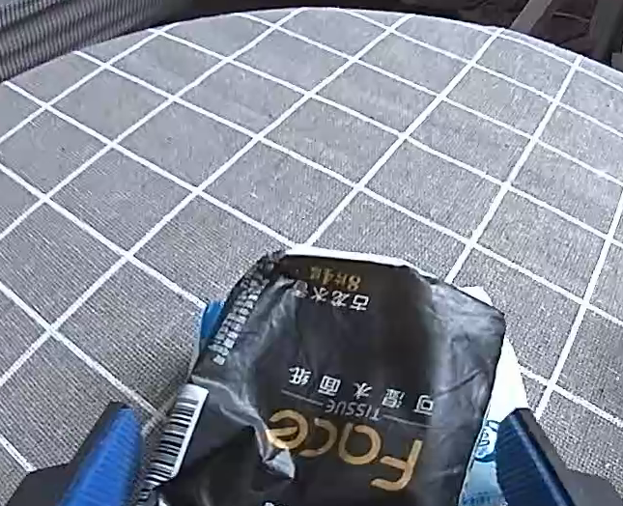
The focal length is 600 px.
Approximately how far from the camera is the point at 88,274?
0.524ft

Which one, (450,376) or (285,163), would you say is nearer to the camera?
(450,376)

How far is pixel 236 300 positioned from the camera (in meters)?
0.119

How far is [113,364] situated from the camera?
5.62 inches

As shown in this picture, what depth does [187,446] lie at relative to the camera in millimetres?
99

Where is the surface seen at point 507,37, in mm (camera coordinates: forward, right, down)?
(253, 91, -100)

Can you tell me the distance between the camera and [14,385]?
13.6 centimetres

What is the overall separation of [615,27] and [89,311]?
111.4cm

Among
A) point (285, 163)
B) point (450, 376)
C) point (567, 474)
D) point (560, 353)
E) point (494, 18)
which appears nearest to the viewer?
point (567, 474)

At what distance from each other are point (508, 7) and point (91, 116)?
1341 mm

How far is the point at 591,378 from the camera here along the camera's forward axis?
0.481ft

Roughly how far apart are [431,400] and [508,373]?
0.032 meters

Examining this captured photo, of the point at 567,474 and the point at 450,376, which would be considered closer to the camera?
the point at 567,474

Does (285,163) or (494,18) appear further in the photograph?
(494,18)

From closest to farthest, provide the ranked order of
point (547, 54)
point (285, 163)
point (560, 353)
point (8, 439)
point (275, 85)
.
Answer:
point (8, 439) < point (560, 353) < point (285, 163) < point (275, 85) < point (547, 54)

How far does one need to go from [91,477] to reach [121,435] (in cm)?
1.4

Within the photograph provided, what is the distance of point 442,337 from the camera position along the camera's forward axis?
11.0 centimetres

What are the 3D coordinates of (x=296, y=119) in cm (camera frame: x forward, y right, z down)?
(20.5, -0.5, -4.7)

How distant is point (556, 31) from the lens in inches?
41.18

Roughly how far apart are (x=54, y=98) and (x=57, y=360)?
11.5 centimetres

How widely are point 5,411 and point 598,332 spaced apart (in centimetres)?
16.2

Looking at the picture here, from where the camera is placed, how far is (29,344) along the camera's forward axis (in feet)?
0.473

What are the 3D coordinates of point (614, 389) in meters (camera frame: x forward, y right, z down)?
(0.144, 0.083, 0.037)
